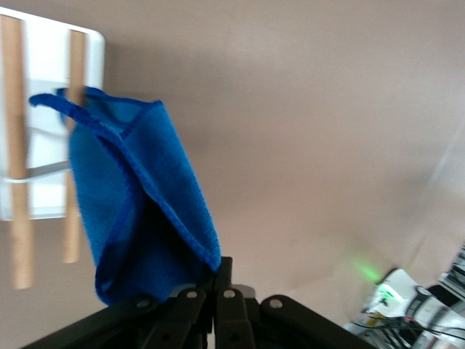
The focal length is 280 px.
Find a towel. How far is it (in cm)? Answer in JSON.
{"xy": [152, 236], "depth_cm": 15.4}
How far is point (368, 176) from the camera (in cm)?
74.1
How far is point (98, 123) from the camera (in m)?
0.153
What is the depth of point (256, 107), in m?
0.475
